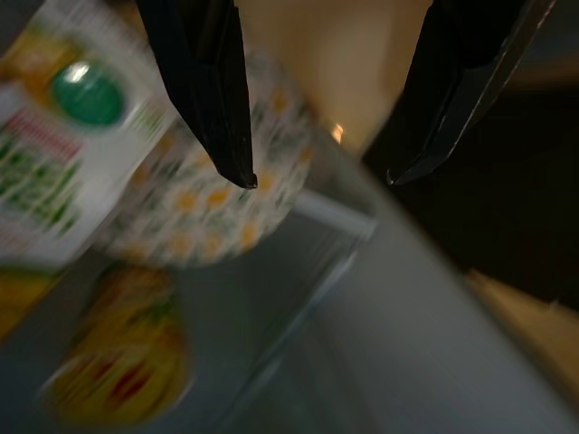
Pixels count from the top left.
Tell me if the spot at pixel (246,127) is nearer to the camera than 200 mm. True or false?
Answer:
True
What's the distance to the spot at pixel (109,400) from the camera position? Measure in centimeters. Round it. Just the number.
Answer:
17
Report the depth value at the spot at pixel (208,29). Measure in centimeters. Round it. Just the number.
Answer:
7
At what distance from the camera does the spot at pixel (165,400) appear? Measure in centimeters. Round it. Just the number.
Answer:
19
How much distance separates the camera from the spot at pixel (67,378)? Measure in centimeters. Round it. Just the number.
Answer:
16
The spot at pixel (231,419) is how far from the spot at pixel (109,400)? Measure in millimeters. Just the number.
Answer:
171
